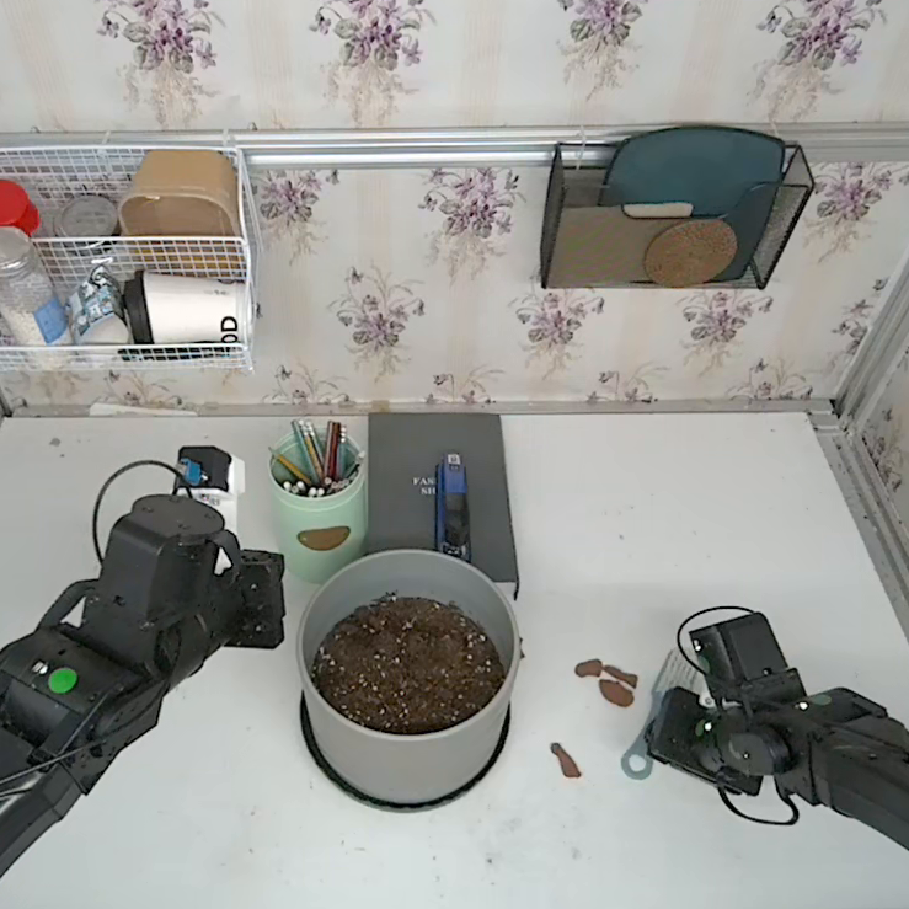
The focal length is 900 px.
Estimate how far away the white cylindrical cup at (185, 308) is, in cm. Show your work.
Physical size ≈ 13.7 cm
Opposite edges: (118, 308), (252, 308)
Apparent size = 252 − 118 = 134 px
Distance = focal length × physical size ÷ apparent size = 900 × 13.7 ÷ 134 = 92.0 cm
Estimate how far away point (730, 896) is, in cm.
85.1
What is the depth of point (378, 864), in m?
0.854
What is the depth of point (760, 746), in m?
0.649
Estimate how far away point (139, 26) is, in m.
0.895
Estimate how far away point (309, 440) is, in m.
0.998
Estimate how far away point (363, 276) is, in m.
1.121
